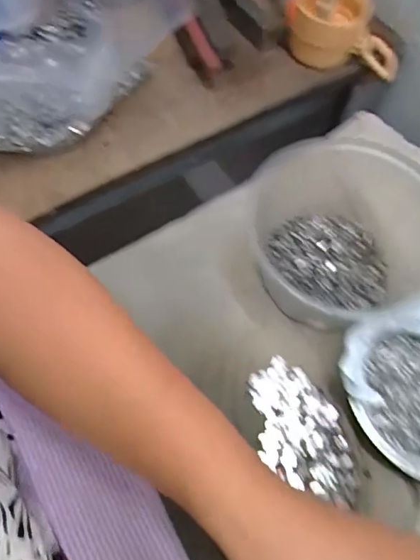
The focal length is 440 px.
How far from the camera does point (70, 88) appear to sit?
36.2 centimetres

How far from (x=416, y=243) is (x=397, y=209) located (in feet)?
0.117

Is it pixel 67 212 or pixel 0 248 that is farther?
pixel 67 212

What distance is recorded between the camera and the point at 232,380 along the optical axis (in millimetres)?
311

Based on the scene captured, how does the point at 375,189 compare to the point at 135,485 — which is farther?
the point at 375,189

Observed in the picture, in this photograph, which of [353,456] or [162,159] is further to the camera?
[162,159]

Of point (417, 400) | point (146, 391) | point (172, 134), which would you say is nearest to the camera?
point (146, 391)

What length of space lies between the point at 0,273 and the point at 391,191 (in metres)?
0.293

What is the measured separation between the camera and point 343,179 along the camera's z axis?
1.166 ft

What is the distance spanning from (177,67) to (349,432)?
0.345m

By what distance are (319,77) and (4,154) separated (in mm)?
283

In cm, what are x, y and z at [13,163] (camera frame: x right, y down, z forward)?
(-16.6, -9.8, 36.9)

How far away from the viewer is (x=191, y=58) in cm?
39.0

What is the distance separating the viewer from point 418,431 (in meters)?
0.301

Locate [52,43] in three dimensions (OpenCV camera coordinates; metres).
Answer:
(-0.135, -0.203, 0.376)

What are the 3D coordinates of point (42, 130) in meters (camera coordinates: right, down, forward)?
(-0.137, -0.122, 0.357)

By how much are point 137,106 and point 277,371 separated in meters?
0.263

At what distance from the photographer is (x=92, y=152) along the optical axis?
37.4 centimetres

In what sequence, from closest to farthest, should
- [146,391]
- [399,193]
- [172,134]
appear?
[146,391]
[399,193]
[172,134]

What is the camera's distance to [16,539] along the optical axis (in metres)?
0.196

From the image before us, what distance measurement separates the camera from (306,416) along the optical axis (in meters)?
0.304

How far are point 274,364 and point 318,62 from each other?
0.277 metres

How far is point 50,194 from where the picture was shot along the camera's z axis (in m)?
0.357
